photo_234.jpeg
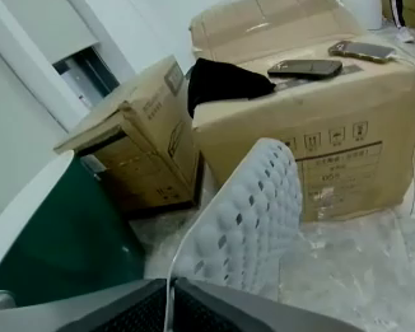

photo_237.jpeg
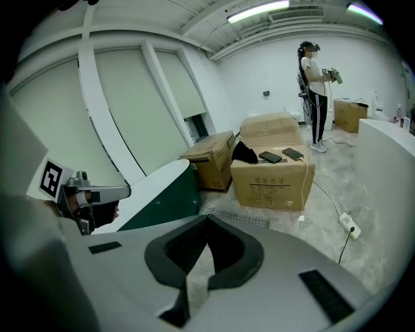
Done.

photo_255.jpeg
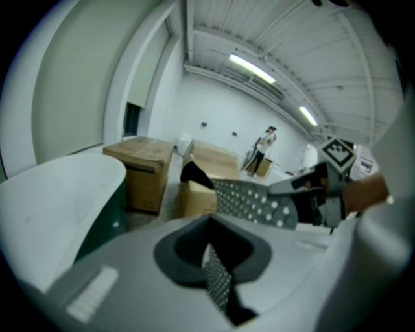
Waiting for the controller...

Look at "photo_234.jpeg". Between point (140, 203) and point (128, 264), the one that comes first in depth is point (128, 264).
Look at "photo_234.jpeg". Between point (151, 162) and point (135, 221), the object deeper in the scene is point (135, 221).
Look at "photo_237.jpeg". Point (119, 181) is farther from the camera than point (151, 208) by 19.0 inches.
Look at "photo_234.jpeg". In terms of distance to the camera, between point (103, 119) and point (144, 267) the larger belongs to point (144, 267).
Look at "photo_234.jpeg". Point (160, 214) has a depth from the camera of 36.1 inches.
